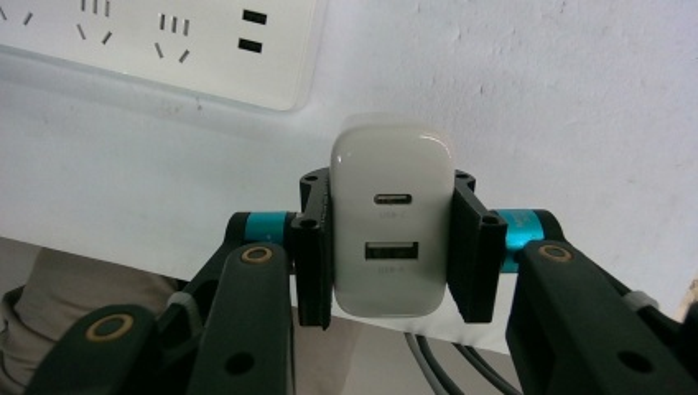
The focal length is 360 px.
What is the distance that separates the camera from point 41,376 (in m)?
0.05

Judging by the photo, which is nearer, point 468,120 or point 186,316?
point 186,316

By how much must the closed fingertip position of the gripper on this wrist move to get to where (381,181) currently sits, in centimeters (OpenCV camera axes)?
(0.0, -1.3, -1.7)

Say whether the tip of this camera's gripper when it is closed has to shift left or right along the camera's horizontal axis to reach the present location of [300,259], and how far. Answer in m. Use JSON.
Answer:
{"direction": "left", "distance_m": 0.020}

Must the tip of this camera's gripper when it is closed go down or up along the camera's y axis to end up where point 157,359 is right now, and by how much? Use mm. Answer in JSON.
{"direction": "down", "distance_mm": 18}

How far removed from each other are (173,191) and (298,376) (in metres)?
0.27

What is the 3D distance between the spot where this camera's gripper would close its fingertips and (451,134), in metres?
0.12

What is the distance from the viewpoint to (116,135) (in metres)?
0.23

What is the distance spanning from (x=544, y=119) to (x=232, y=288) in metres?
0.21

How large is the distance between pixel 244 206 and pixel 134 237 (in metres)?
0.08

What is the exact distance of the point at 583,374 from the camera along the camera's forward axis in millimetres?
50

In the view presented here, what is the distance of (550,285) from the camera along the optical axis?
6.5 cm

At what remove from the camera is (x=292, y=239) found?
90 mm

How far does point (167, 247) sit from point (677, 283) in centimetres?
33.8

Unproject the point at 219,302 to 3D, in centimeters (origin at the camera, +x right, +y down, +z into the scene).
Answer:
(-2.2, 1.8, 6.1)

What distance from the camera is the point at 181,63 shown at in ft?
0.61

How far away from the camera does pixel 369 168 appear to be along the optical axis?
0.310ft

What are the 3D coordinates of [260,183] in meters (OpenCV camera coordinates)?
(-0.056, -0.009, 0.230)

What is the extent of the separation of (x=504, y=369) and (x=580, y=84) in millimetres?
940

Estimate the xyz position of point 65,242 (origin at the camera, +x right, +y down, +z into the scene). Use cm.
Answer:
(-19.7, 3.1, 24.7)

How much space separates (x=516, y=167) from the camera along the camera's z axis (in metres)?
0.22

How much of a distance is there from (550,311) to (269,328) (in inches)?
1.88

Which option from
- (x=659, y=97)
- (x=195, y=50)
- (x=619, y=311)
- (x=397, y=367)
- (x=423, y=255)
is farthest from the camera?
(x=397, y=367)

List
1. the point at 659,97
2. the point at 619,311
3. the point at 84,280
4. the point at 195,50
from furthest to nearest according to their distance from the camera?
the point at 84,280, the point at 659,97, the point at 195,50, the point at 619,311

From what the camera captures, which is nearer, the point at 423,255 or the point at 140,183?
the point at 423,255

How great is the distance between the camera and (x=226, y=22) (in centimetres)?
18.0

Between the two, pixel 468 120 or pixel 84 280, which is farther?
pixel 84 280
